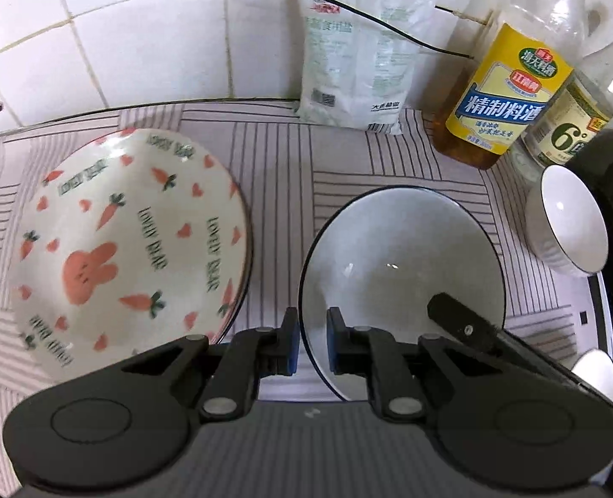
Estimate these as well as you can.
what is distance of the salt bag near (353, 64) to the camera
216 mm.

how far is the carrot-and-rabbit plate near (129, 250) from point (139, 275) in real life
22 mm.

Could you tell me how far apart the yellow-labelled cooking wine bottle near (497, 102) and the salt bag near (353, 64) really are?
131 mm.

Tell me the distance from the viewpoint to the small ribbed white bowl near (570, 221).
262 mm.

